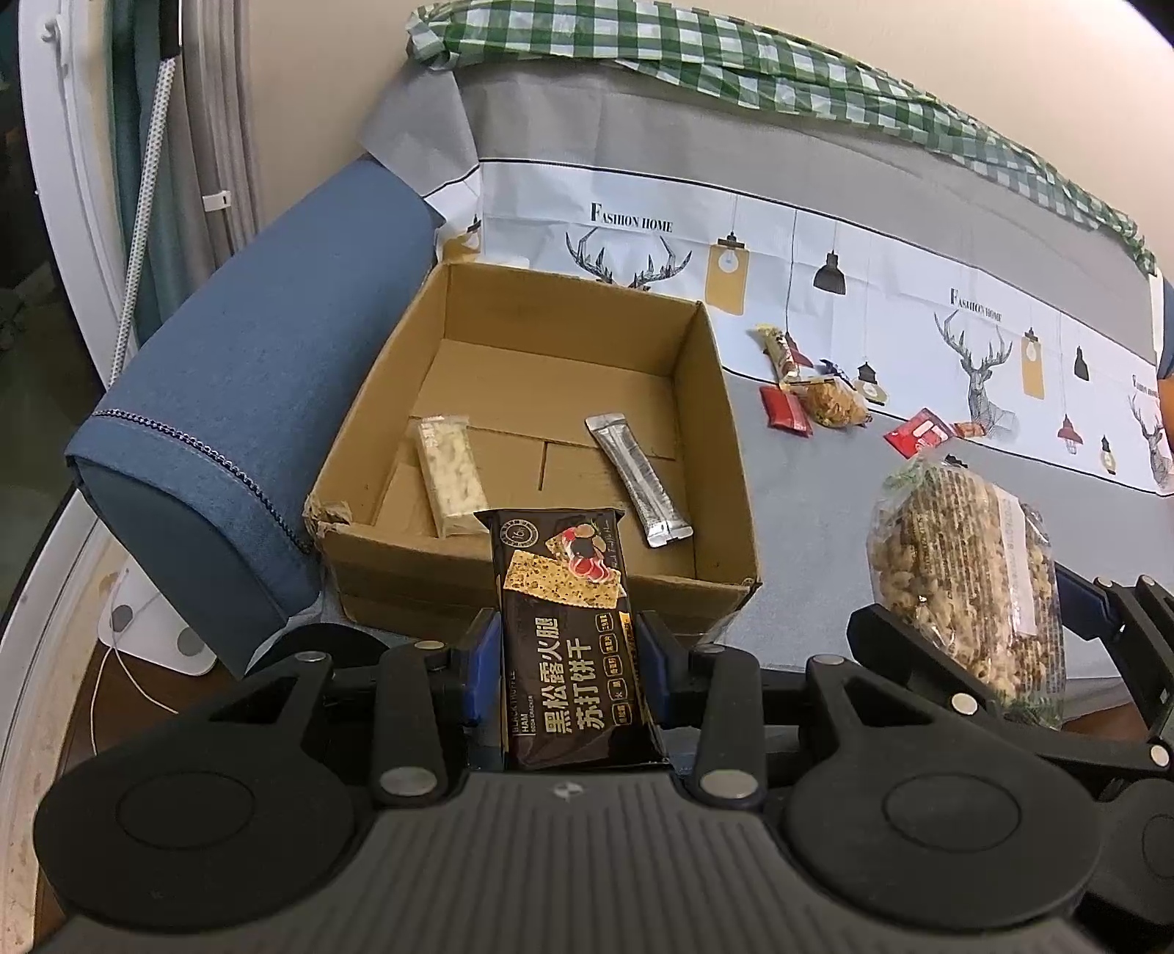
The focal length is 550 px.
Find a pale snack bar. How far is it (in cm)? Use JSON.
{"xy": [450, 474], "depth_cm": 42.4}
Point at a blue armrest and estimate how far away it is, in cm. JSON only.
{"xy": [243, 412], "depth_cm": 32.1}
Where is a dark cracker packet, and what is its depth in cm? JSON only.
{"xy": [569, 624], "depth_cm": 14.7}
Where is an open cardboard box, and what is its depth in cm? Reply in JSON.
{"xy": [720, 412], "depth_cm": 43.8}
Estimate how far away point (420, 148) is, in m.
0.62
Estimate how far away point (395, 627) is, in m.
0.39
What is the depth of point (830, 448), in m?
0.60
